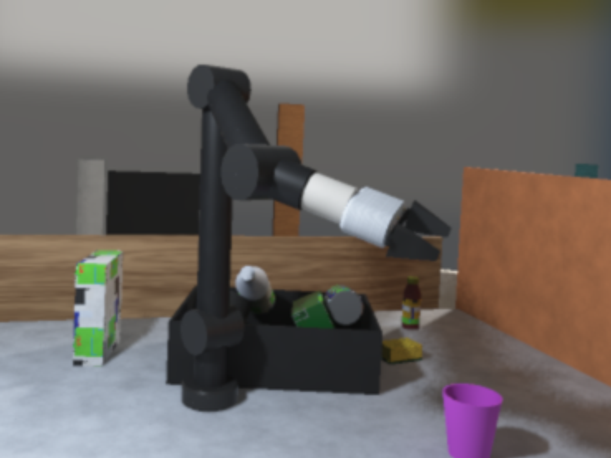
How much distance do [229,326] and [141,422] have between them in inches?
8.08

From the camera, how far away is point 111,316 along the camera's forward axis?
4.375ft

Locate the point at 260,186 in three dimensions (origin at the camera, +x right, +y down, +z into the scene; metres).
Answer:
(-0.058, -0.056, 0.809)

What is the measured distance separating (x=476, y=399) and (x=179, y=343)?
534mm

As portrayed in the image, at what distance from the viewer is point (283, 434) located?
1036 millimetres

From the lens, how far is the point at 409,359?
1.403 meters

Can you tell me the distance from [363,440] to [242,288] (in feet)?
1.386

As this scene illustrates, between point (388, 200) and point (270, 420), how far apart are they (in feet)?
1.556

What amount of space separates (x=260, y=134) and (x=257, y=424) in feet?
1.596

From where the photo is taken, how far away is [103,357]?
1.282m

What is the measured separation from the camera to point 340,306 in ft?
4.224

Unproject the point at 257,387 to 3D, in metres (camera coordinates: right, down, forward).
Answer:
(-0.091, 0.296, 1.208)

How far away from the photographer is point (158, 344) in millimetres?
1427

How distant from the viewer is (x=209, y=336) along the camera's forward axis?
42.31 inches

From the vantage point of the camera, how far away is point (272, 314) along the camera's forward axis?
1.491 metres

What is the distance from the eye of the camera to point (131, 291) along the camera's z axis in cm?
174.8

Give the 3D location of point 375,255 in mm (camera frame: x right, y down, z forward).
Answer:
(212, 80, 1945)

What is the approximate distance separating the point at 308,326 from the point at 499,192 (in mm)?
719
